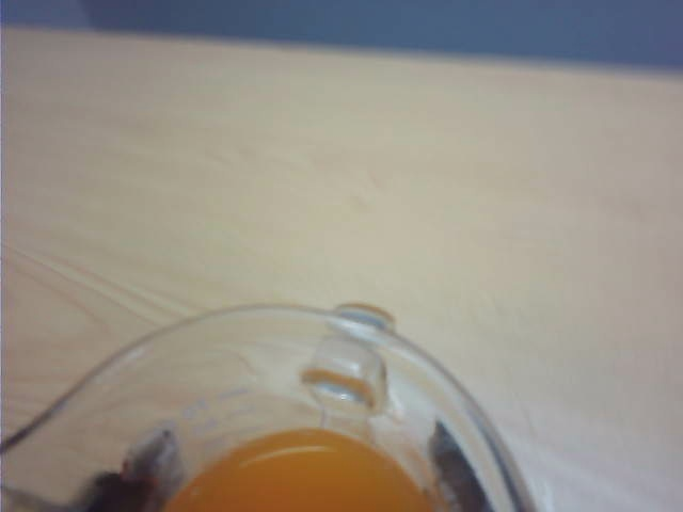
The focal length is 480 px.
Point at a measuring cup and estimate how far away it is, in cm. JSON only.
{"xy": [228, 378], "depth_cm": 22.8}
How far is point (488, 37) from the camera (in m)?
0.434
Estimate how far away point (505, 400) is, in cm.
21.3
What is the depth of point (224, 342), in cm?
24.5
